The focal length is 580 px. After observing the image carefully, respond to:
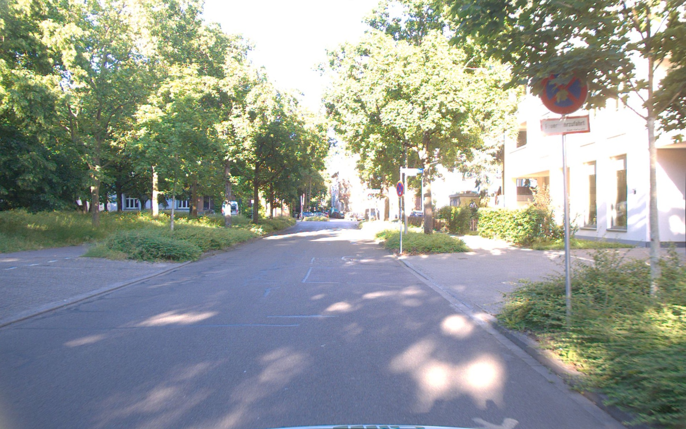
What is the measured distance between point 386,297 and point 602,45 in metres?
5.64

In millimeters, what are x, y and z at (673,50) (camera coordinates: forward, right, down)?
(6935, 3906, -1838)

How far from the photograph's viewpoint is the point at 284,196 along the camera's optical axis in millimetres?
56944

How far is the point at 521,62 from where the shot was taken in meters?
7.86

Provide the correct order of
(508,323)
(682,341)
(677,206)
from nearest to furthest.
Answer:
(682,341), (508,323), (677,206)

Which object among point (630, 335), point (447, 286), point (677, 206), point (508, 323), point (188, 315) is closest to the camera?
point (630, 335)

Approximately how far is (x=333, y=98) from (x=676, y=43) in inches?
606

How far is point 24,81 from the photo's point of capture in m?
18.2

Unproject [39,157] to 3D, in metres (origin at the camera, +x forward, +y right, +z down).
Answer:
(19.53, -10.45, -1.74)

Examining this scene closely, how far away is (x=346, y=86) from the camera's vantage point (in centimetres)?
2061

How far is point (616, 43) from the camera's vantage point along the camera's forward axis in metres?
5.92

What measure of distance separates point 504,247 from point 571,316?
1768cm

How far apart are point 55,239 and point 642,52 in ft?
69.6

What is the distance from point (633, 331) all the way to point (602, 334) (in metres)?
0.27

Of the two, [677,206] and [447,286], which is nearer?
[447,286]

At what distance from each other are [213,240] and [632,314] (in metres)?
19.7

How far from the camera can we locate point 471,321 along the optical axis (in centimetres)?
818

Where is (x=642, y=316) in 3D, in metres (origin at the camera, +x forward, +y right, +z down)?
(5.53, 2.82, 0.97)

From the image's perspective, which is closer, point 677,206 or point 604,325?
point 604,325

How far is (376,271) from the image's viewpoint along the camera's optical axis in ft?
51.1

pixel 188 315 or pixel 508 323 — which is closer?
pixel 508 323

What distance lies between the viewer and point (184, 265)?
1803cm

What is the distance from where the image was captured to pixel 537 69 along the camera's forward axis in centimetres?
669
